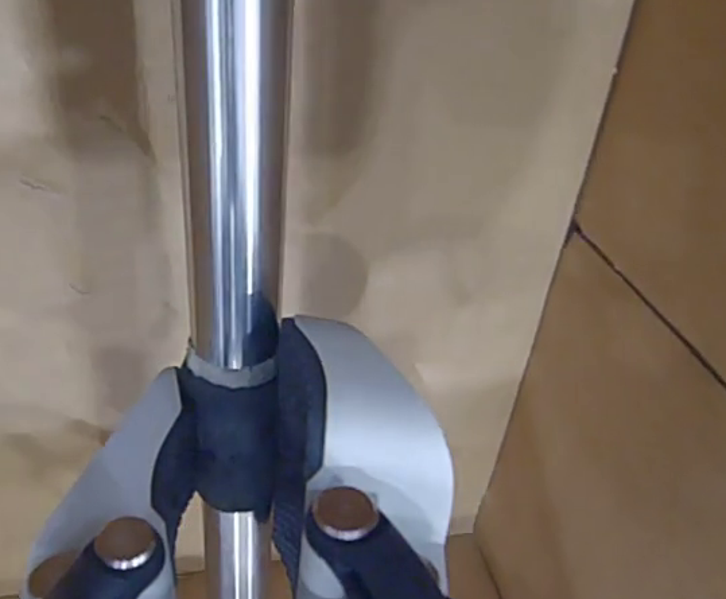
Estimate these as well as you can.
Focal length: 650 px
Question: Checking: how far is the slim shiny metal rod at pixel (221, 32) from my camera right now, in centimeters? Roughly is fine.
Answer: 9 centimetres

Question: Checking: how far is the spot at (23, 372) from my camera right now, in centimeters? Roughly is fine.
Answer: 17 centimetres

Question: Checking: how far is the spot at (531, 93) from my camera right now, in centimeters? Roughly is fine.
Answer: 16 centimetres

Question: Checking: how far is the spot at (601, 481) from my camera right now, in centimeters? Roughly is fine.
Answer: 17 centimetres

